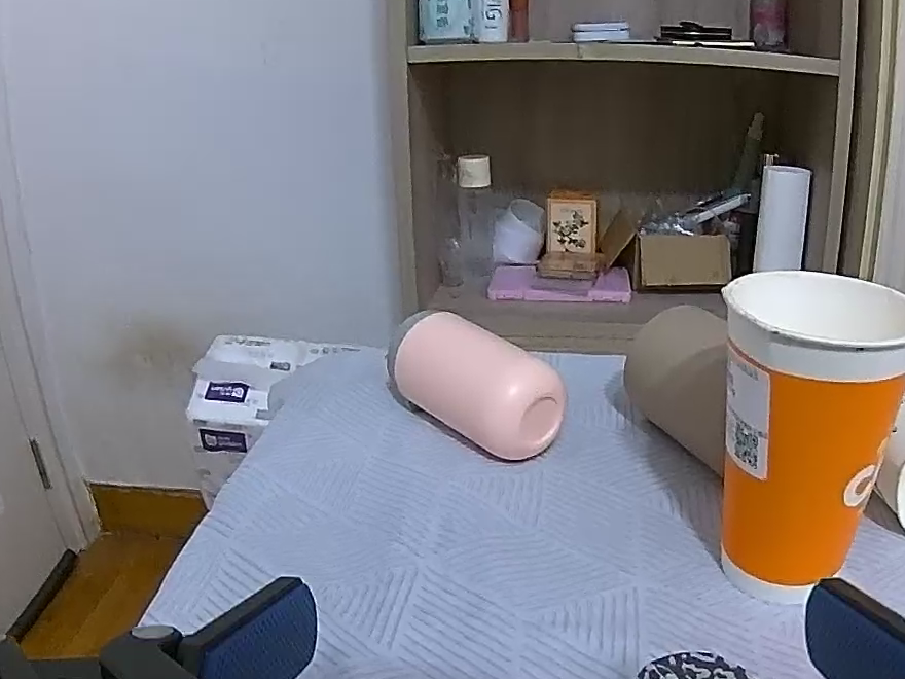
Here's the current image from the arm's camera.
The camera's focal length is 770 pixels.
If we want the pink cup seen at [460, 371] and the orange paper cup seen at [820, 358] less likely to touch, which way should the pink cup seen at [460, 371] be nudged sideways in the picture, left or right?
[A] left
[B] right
A
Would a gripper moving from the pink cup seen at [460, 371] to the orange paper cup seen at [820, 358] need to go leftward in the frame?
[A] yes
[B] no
B
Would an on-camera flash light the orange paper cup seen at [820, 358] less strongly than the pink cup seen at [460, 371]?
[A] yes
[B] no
B
